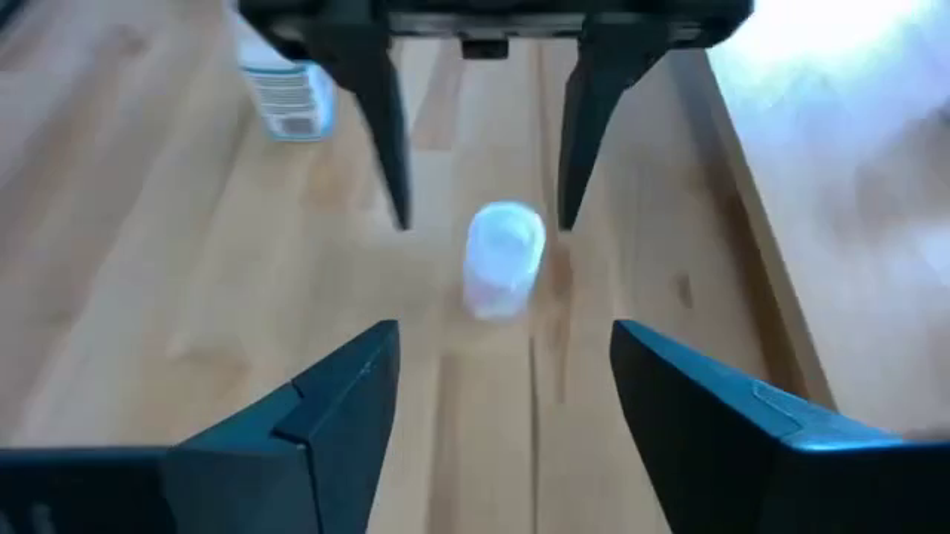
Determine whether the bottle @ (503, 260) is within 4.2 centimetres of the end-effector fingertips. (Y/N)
N
